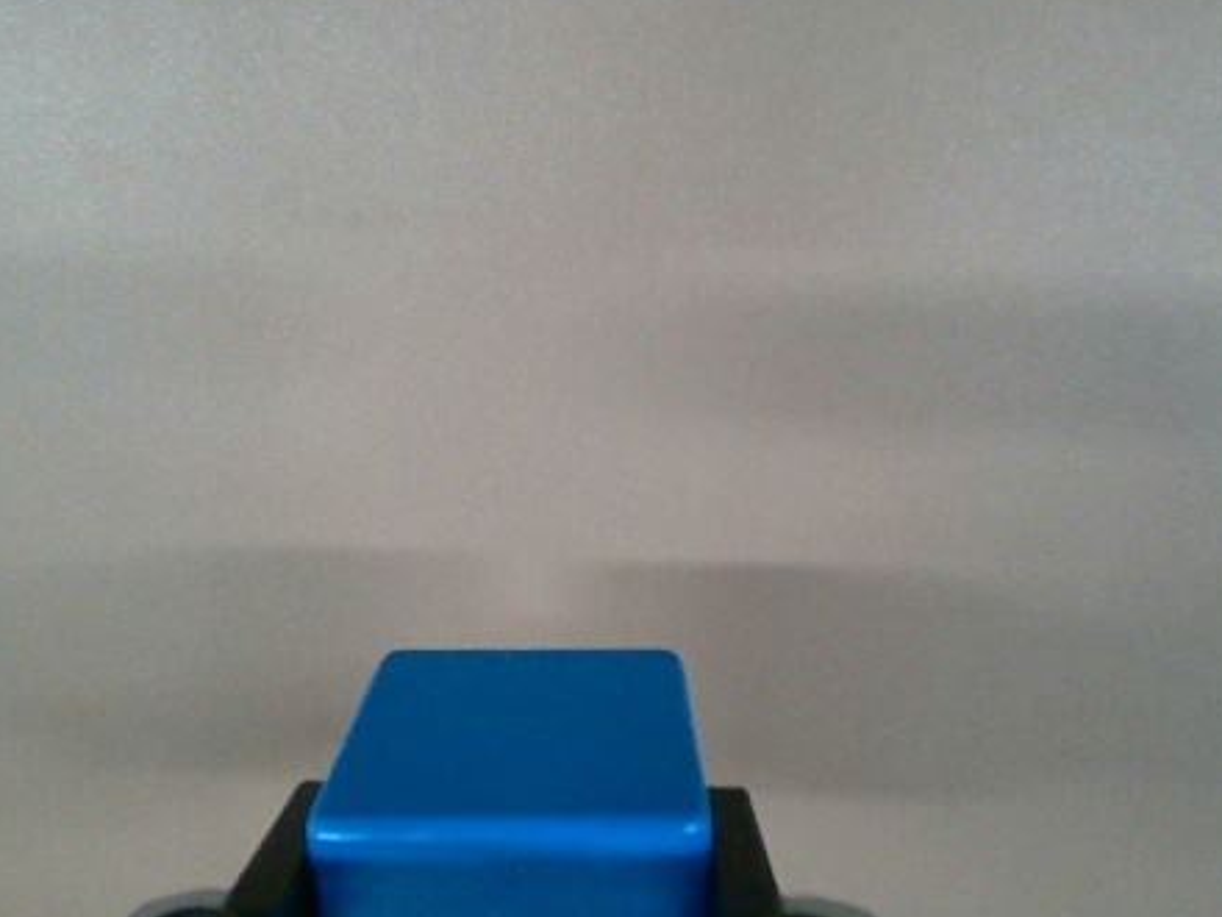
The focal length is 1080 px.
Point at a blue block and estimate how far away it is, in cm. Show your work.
Position in the image: (509, 898)
Edge pixels: (317, 883), (706, 883)
Size in the image = 706 - 317 = 389 px
True size ≈ 4.8 cm
Distance = focal length · true size / size in the image = 1080 · 4.8 / 389 = 13.3 cm
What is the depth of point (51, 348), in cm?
25.1
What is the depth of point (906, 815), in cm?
27.8
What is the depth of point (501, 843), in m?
0.133
